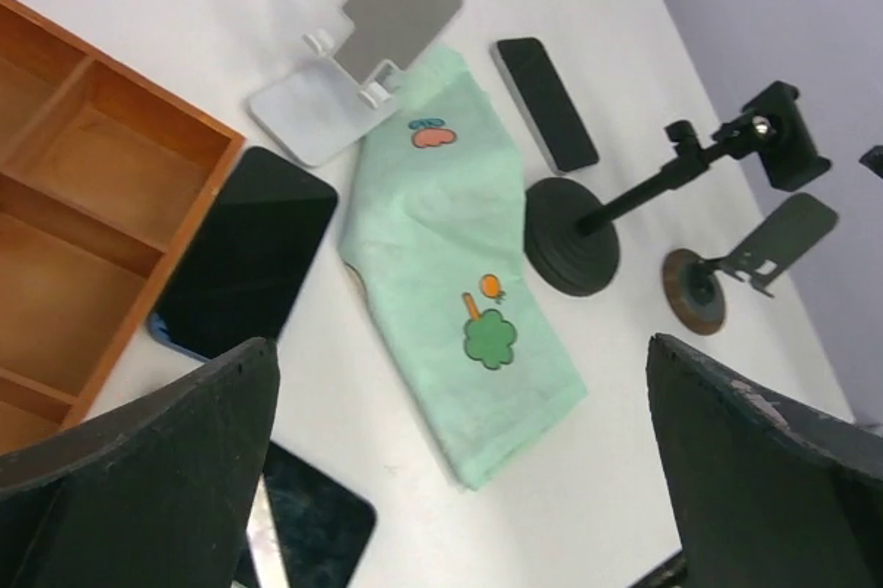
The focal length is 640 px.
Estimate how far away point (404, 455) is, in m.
0.409
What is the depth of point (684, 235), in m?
0.686
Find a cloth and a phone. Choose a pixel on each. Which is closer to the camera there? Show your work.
Cloth: pixel (433, 228), depth ≈ 45.8 cm
Phone: pixel (541, 97), depth ≈ 61.5 cm
Comparison: 45.8 < 61.5
Closer to the camera: cloth
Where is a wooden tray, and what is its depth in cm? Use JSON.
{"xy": [24, 291], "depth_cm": 31.9}
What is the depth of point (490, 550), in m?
0.420
